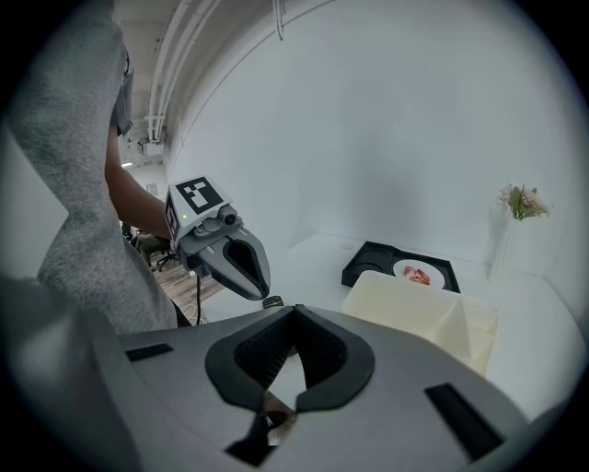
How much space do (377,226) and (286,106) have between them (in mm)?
749

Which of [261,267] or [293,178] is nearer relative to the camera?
[261,267]

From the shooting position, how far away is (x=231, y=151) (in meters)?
0.957

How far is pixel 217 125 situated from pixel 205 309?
57.71 inches

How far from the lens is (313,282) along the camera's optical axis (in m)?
0.379

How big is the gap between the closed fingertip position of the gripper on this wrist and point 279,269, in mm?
357

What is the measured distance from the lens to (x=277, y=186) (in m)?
0.784

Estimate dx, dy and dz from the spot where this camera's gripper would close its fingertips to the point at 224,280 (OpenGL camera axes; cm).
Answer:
(-8.3, -0.5, -5.4)

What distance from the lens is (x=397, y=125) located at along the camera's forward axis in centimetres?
35.5

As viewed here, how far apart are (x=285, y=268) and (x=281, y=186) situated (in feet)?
1.645

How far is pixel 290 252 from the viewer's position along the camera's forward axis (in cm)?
56.4

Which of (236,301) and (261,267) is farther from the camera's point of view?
(236,301)

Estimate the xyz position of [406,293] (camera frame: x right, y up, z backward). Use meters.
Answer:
(0.190, -0.100, -0.190)

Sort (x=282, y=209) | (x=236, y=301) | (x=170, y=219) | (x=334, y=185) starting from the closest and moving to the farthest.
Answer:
(x=170, y=219) → (x=236, y=301) → (x=334, y=185) → (x=282, y=209)

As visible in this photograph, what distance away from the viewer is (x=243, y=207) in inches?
41.28

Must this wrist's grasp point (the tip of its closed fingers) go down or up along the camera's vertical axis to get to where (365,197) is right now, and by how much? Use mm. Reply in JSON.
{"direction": "up", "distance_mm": 206}

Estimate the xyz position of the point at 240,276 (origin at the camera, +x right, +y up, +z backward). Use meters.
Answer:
(-0.069, -0.052, -0.167)

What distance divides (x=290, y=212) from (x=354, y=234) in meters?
0.374

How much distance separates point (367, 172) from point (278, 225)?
1.913ft

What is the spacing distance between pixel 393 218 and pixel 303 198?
43.3 cm

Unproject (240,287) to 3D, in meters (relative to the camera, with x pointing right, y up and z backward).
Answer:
(-0.068, -0.065, -0.160)

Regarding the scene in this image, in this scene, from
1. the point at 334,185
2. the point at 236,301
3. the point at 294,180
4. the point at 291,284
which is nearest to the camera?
the point at 236,301

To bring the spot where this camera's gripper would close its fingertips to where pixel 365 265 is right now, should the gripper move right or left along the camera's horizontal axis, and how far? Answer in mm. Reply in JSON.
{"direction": "right", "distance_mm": 215}

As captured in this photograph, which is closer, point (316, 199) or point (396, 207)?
point (396, 207)

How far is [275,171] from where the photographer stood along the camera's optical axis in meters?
0.759

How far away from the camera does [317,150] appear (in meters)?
0.578

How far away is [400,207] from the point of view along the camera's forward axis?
0.451m
